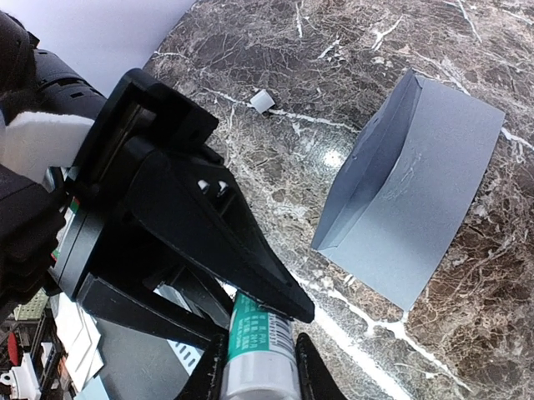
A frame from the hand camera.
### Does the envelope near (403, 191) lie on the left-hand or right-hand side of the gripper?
Right.

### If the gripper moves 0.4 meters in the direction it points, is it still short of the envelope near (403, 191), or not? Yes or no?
No.

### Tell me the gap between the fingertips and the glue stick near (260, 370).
27 millimeters.

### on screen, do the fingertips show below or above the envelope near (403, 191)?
Below.

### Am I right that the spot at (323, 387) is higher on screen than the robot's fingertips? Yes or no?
No.

